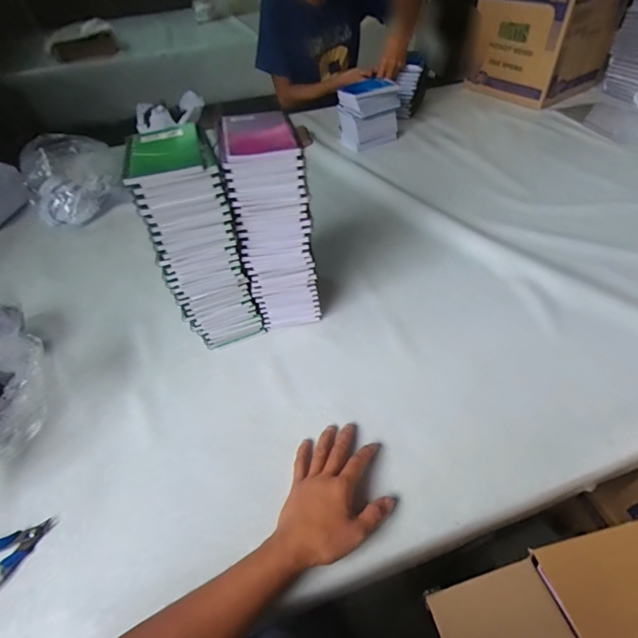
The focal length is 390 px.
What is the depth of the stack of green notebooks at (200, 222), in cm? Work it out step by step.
Edge pixels: (157, 132), (228, 344)
Actual span: about 31.3 cm
Apparent span = sqrt((228 - 157)^2 + (344 - 132)^2) = 224 px
Distance = focal length * actual span / apparent span = 390 * 31.3 / 224 = 54.5 cm
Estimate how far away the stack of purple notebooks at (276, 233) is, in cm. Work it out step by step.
Edge pixels: (254, 113), (289, 326)
Actual span: about 31.4 cm
Apparent span = sqrt((289 - 254)^2 + (326 - 113)^2) = 216 px
Distance = focal length * actual span / apparent span = 390 * 31.4 / 216 = 56.7 cm
